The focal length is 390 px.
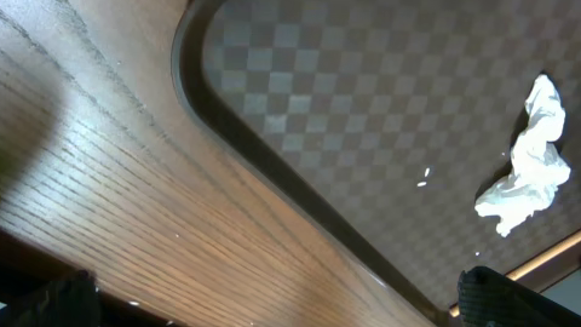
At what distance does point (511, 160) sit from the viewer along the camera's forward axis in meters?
0.29

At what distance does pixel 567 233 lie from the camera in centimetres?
37.7

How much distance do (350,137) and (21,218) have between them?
0.20 meters

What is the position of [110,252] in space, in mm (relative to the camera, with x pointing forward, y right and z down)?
(247, -115, 57)

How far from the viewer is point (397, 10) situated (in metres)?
0.20

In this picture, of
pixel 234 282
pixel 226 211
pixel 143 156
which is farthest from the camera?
pixel 234 282

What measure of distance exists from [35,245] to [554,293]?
1.596 ft

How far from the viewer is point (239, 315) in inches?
12.61

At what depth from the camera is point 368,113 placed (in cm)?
23.5

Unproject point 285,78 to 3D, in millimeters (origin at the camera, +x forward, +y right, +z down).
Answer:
(207, -3, -45)

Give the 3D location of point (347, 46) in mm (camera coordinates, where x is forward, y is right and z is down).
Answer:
(206, 30, -61)

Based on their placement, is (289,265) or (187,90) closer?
(187,90)

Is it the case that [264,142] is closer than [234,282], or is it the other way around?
[264,142]

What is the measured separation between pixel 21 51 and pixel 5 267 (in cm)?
14.0

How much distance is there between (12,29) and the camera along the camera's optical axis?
161 mm

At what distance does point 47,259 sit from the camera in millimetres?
238

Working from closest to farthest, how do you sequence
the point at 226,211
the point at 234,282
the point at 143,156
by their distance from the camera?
the point at 143,156 < the point at 226,211 < the point at 234,282

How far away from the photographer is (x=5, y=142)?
0.618 ft

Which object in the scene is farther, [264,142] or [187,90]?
[264,142]

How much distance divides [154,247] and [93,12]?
15.0 cm

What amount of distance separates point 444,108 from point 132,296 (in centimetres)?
24.6

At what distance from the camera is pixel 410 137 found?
0.835 ft

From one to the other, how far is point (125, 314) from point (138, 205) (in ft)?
0.34
